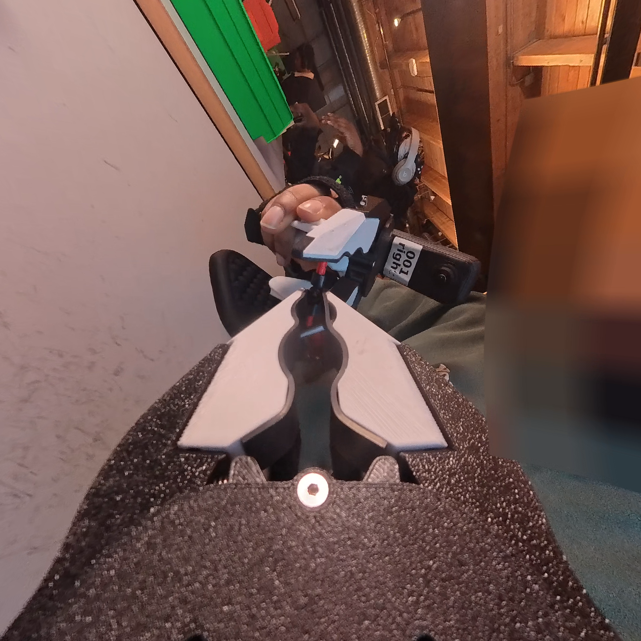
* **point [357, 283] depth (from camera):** 21.1 cm
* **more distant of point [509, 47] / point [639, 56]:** Point [509, 47]
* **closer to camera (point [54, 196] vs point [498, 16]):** Point [54, 196]
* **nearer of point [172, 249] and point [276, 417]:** Point [276, 417]
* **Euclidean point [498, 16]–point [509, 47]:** 32.0 cm
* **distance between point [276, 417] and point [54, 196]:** 20.2 cm
